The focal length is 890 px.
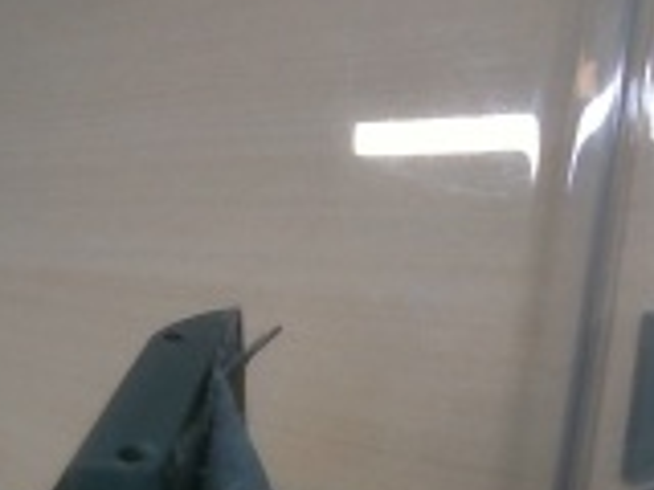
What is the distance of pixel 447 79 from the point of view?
0.479 ft

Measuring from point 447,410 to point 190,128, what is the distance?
3.77 inches

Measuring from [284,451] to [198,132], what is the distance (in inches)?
3.09

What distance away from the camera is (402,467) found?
0.360ft

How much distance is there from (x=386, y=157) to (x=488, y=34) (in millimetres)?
26

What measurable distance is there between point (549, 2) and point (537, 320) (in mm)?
58

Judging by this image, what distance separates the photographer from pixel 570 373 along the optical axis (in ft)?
0.331

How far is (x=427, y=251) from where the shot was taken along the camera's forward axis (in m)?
0.128

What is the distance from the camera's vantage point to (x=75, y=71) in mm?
215

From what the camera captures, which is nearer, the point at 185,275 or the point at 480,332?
the point at 480,332

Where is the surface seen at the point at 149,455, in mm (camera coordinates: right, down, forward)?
(-15, 17, 72)

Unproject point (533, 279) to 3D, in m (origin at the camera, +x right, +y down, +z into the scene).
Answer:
(0.026, 0.005, 0.113)

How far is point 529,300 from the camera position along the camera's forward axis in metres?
0.111

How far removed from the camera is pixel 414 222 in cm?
13.3

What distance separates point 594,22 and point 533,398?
0.061m

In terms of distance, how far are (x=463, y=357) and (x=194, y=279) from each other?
6.7 centimetres

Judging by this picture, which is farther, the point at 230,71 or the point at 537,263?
the point at 230,71

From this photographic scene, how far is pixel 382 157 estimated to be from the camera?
5.75 inches

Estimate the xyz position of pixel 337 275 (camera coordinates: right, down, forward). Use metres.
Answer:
(0.002, 0.005, 0.139)

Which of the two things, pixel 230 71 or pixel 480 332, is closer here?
pixel 480 332

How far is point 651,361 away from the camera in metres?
0.088
